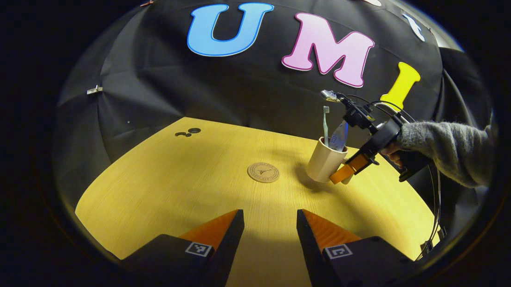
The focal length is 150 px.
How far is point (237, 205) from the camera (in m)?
0.28
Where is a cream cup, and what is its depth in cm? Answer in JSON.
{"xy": [324, 161], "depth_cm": 34.0}
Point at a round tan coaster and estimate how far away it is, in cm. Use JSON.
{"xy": [263, 172], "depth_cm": 41.0}
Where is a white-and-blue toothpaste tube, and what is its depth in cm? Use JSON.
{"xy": [339, 137], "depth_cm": 33.1}
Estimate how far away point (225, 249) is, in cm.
7.4
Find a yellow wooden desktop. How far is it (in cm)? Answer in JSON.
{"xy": [171, 184], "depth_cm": 28.2}
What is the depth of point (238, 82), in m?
0.53
